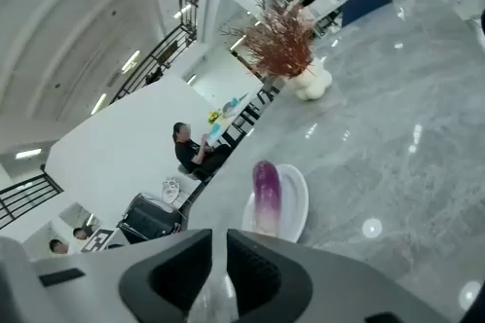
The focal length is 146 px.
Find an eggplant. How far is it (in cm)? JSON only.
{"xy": [265, 193], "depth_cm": 22.2}
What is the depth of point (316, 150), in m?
0.236
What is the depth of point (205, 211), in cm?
46.2
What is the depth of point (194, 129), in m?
3.040
